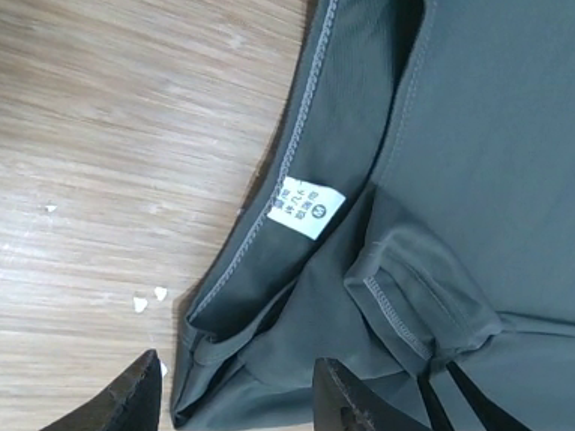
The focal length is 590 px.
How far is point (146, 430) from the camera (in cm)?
12.2
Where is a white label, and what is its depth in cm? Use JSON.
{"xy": [304, 206], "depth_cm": 27.1}
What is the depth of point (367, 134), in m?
0.271
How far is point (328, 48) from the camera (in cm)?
24.2
